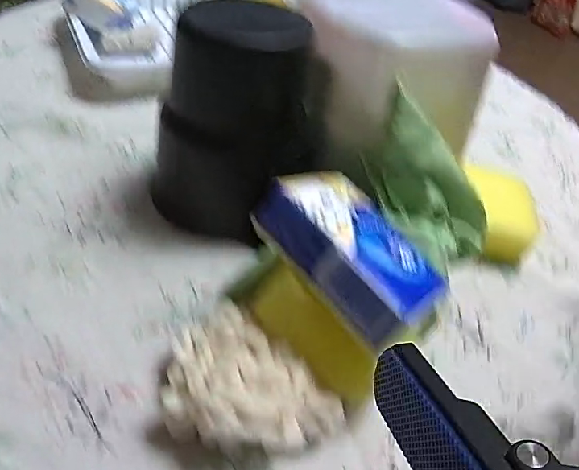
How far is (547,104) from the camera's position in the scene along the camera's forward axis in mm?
495

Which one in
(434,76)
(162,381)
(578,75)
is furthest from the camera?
(578,75)

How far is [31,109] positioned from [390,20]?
10.25 inches

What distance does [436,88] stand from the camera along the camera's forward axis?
0.244 m

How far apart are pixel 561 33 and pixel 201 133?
2.974 metres

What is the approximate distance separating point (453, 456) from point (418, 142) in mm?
171

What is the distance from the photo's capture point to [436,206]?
0.238 metres

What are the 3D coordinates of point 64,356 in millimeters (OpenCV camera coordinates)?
(-98, 56, 201)

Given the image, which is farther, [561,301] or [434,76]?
[561,301]

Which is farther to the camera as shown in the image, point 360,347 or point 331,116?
point 331,116

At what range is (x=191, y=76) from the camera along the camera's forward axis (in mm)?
220

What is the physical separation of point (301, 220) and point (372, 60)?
3.69 inches

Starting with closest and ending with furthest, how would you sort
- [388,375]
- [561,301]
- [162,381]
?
[388,375], [162,381], [561,301]

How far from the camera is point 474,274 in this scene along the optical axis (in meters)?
0.293

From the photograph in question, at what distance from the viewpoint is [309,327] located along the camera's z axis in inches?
7.80

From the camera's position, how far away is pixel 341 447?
0.202 meters

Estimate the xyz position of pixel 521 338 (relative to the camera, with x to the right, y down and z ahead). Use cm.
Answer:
(13.8, 6.0, 26.5)

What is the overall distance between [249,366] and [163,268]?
0.084 m

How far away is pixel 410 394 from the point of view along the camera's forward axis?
101mm

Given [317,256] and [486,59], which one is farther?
[486,59]

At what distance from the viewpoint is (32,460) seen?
16.5 centimetres

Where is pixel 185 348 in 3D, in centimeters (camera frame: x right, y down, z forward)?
(-4.2, 4.8, 20.2)

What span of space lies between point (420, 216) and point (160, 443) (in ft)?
0.516
